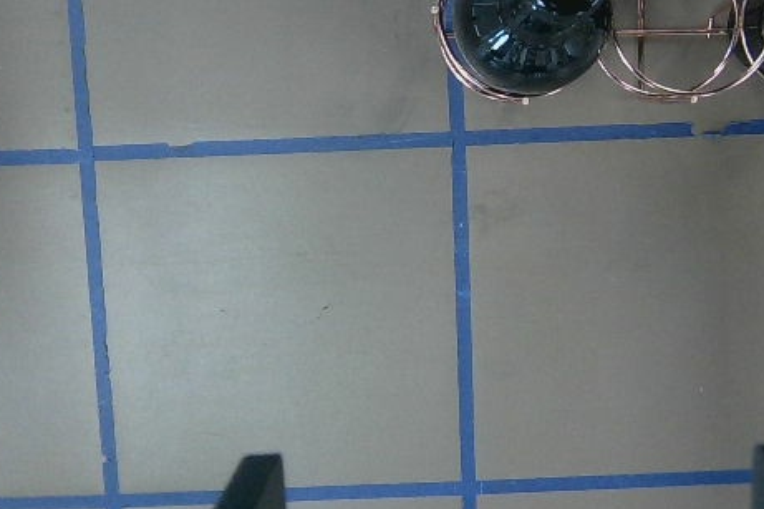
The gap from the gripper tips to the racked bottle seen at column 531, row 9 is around 14.7 cm.
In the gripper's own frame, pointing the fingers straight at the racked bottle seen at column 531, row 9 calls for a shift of 1.2 cm right and 10.7 cm up.
